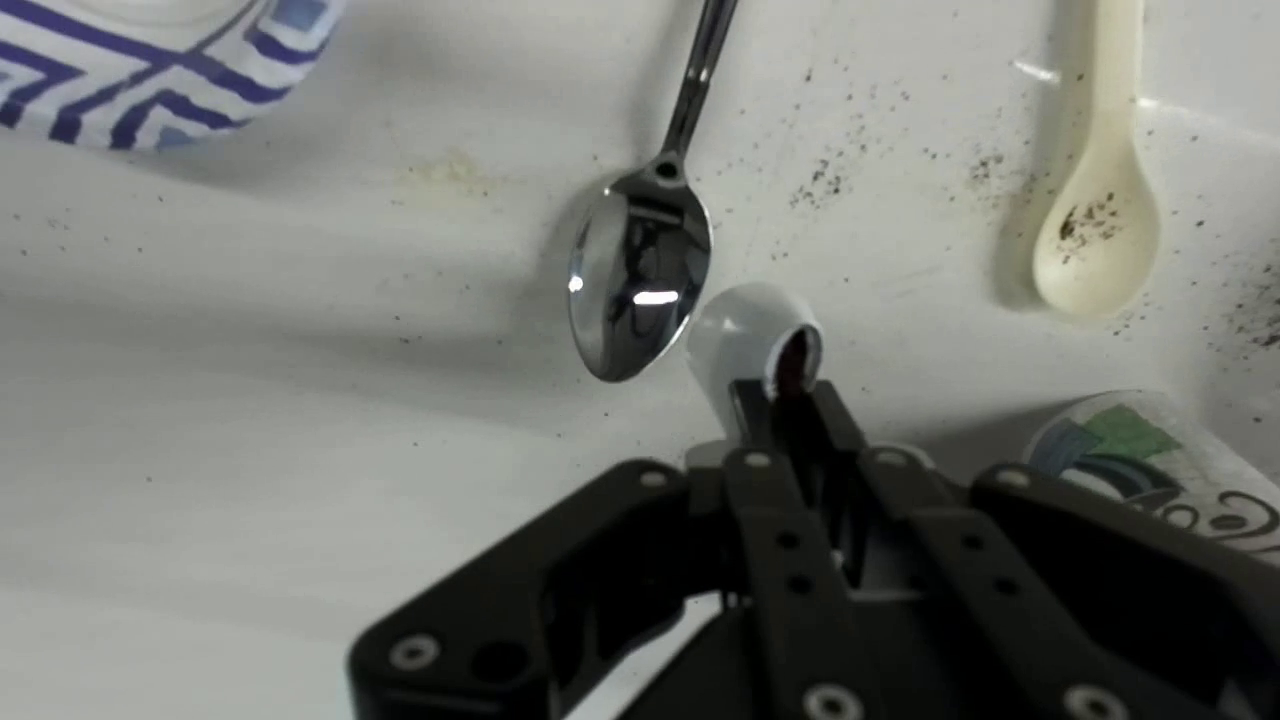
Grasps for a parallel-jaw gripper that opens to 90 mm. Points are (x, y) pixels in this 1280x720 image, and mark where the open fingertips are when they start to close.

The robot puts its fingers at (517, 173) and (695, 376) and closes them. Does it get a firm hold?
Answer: Yes

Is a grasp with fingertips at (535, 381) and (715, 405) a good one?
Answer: No

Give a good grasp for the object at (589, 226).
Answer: [[540, 245], [743, 270]]

